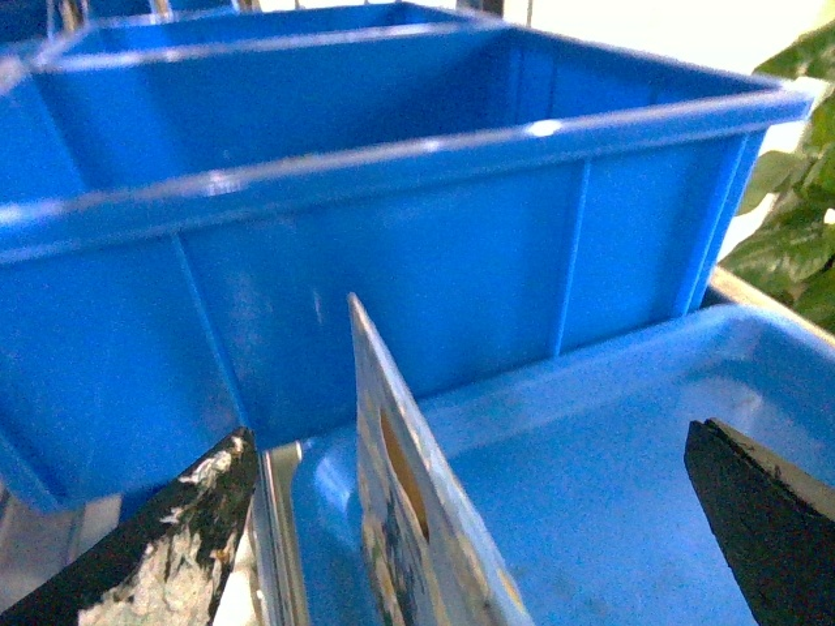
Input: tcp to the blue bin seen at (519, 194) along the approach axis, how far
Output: 174 mm
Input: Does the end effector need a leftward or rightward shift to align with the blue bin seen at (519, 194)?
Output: right
